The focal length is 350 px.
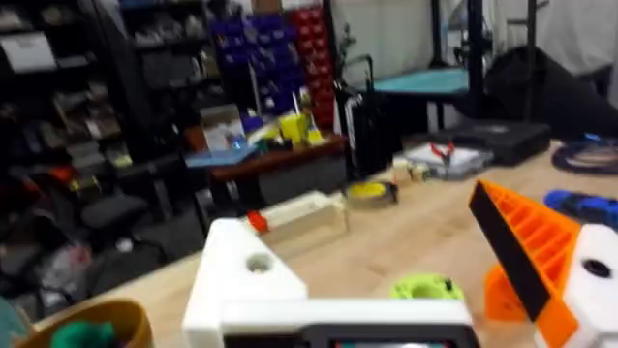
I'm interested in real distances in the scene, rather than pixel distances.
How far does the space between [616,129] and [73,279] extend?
10.424 ft

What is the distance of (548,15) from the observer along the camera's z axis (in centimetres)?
194.3

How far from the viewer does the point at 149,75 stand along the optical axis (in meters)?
3.665

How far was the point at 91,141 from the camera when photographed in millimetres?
3508

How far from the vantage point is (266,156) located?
1.659 meters

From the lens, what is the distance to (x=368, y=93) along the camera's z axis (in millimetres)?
2423

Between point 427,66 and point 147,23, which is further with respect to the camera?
point 147,23

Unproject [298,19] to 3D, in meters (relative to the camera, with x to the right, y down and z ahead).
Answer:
(-0.114, -1.733, 3.986)

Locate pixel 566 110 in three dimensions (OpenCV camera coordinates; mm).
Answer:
(1147, -285, 1582)

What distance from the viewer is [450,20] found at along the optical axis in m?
2.872

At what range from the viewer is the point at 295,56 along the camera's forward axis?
3972mm

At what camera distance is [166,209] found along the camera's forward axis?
3.141 metres

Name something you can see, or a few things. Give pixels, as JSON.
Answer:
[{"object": "bare white holder", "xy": [253, 280]}]

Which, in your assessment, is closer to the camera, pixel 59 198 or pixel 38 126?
pixel 59 198

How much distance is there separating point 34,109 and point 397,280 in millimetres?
3999

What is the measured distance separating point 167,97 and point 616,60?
3736 mm

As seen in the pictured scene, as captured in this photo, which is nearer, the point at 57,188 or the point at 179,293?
the point at 179,293

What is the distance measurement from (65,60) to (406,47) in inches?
124.35
